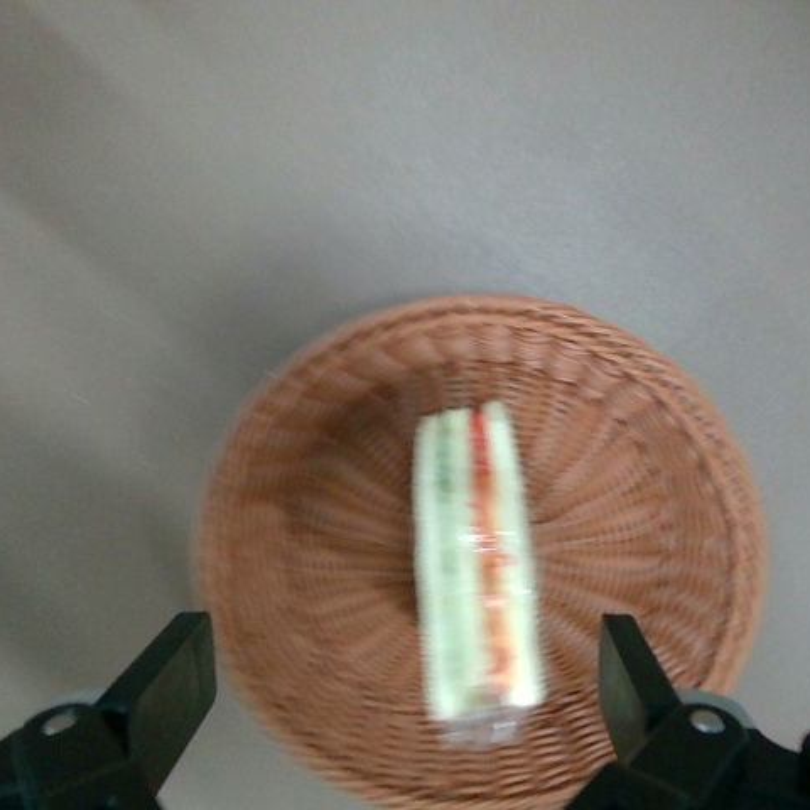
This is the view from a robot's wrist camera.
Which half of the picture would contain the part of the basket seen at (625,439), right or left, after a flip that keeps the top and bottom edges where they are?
left
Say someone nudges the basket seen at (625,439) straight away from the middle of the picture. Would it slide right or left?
right
